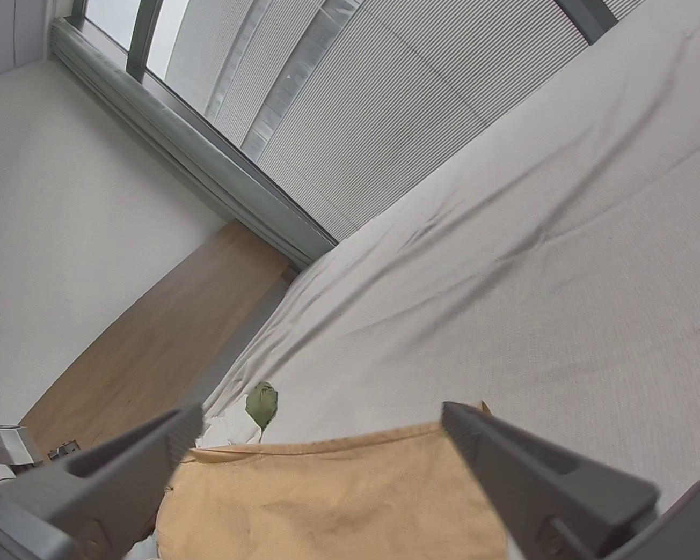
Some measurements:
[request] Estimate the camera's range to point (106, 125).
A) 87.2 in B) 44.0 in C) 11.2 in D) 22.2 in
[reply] B) 44.0 in
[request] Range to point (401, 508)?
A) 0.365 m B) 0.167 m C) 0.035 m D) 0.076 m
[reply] B) 0.167 m
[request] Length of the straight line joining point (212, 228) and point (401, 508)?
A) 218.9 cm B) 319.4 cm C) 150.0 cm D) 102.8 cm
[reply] C) 150.0 cm
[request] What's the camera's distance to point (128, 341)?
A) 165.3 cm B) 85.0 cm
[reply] B) 85.0 cm
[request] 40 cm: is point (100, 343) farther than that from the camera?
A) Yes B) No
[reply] A) Yes
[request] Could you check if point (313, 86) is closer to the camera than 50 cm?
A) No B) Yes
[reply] A) No
